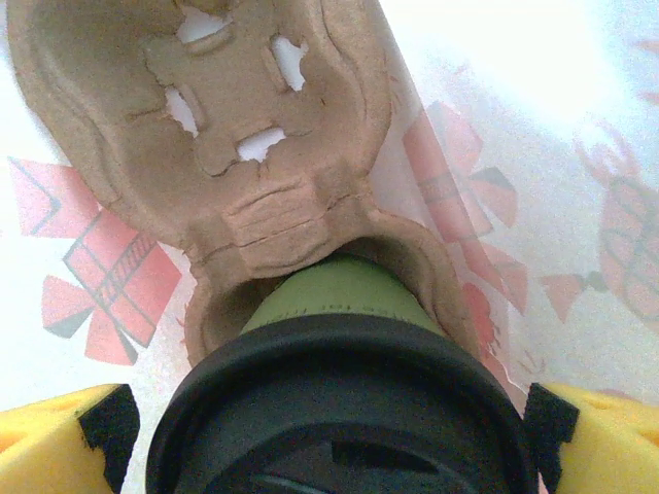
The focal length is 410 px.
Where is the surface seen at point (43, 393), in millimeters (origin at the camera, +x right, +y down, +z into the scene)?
(-143, 71, 200)

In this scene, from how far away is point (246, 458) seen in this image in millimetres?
72

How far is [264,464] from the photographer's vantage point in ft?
0.238

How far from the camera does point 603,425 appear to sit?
6.9 centimetres

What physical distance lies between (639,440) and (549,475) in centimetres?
2.7

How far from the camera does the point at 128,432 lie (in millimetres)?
91

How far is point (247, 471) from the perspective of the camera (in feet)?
0.239

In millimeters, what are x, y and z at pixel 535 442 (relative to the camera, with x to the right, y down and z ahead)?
(46, 42, 89)

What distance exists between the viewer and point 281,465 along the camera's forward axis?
0.239 ft

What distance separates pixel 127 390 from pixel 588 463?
0.094 m

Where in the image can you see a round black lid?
(340,413)

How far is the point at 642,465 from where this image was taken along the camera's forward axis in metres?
0.060

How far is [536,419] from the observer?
0.089m
